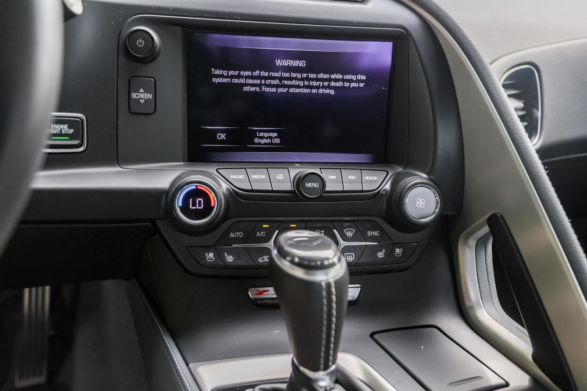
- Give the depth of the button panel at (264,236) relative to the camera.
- 0.635m from the camera.
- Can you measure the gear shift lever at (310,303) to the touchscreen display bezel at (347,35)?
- approx 0.267m
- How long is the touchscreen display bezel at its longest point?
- I'd guess 0.208m.
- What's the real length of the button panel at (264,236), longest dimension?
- Approximately 0.200m.
